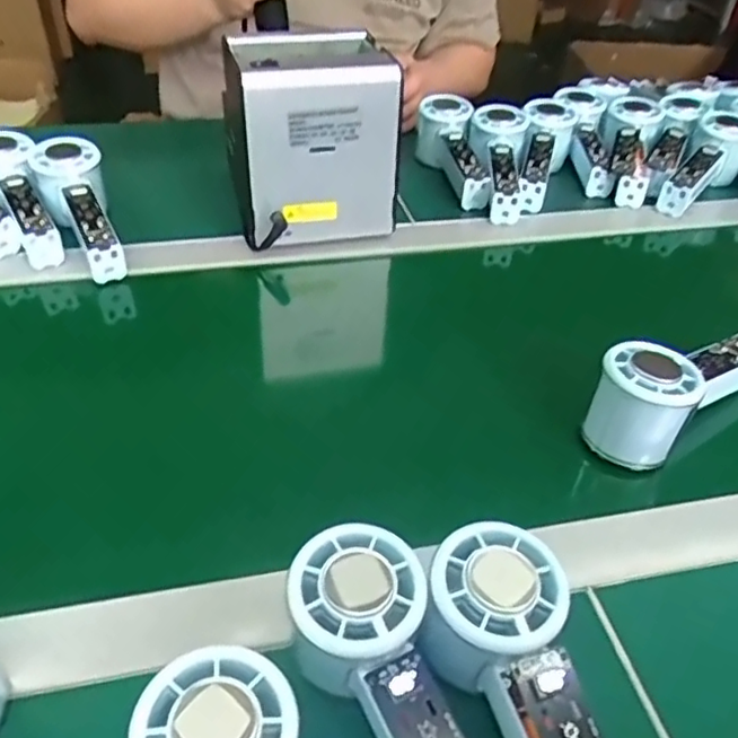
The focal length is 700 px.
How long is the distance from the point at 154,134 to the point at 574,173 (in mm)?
463

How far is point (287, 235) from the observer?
586 mm

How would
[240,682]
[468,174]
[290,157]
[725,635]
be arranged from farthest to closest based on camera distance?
[468,174], [290,157], [725,635], [240,682]

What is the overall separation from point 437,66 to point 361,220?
1.602 feet

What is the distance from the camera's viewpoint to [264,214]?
57.1 cm

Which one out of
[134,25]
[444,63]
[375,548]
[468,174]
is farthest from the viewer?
[444,63]

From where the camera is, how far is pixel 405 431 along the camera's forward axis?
2.803 ft

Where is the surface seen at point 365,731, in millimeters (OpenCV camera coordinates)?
(-2, 151, 291)

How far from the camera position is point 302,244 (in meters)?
0.592

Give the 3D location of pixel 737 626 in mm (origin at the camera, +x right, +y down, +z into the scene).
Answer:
(191, 134, 363)

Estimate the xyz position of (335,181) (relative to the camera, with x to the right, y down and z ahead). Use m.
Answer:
(-0.027, -0.154, 0.573)

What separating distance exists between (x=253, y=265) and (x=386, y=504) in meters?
0.415

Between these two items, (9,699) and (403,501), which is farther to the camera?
(403,501)

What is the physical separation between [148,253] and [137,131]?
0.817 ft

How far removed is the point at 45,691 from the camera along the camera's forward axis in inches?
12.25

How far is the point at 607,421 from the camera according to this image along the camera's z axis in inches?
16.21

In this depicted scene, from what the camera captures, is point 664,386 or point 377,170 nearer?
point 664,386

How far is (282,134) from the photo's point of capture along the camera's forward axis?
53.7cm

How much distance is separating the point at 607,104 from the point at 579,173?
0.082 m

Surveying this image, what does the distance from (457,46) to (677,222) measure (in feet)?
1.394

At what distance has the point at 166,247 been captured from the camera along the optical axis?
0.615m

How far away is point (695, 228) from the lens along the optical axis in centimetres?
67.6

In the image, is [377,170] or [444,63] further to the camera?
[444,63]
